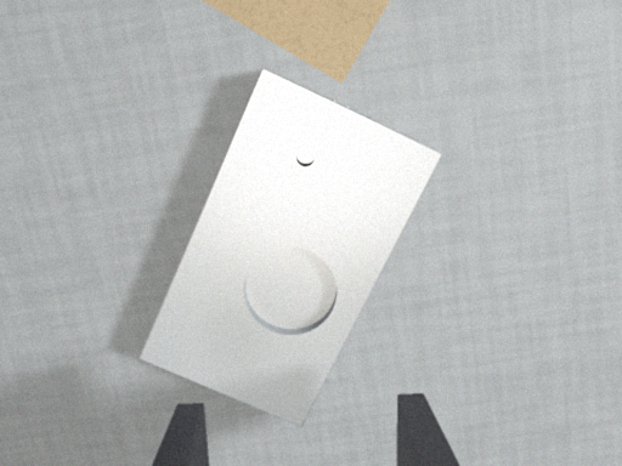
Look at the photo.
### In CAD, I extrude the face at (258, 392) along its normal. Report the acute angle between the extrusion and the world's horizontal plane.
90°.

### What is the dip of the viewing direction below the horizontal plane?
76°.

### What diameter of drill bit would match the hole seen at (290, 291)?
1 inch.

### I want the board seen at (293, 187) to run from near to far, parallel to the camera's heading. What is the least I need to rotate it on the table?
22°.

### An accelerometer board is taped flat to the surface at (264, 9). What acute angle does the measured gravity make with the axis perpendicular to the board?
11°.

